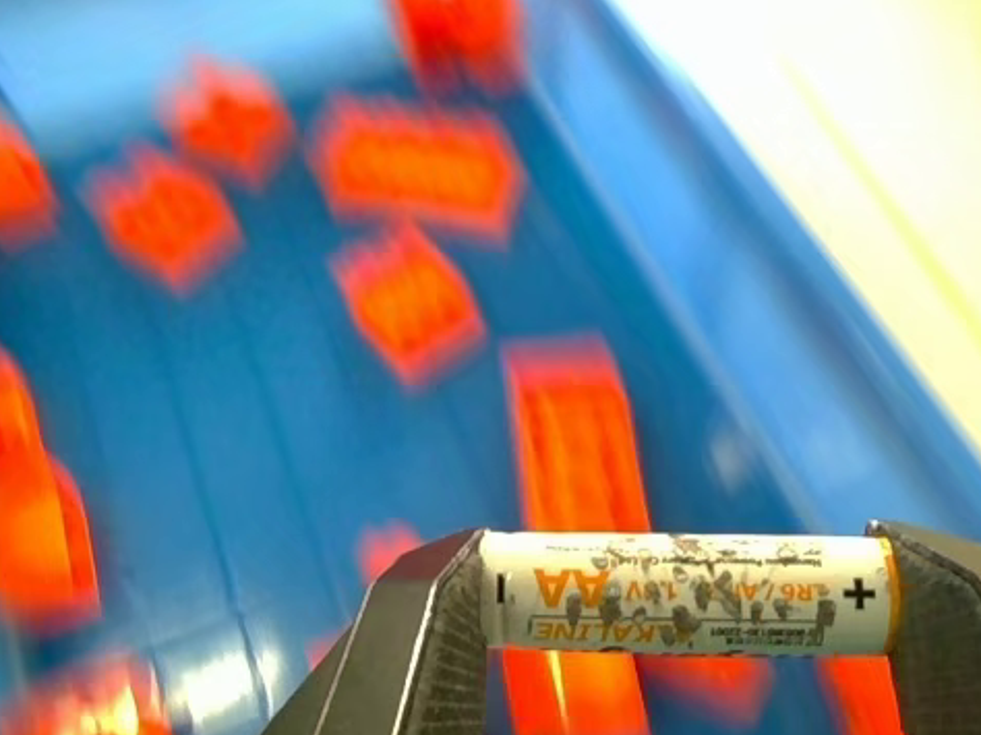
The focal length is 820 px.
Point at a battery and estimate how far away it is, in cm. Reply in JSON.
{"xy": [686, 593], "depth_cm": 9.2}
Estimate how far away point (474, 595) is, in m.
0.09
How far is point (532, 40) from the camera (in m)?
0.28
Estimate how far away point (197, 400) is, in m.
0.23
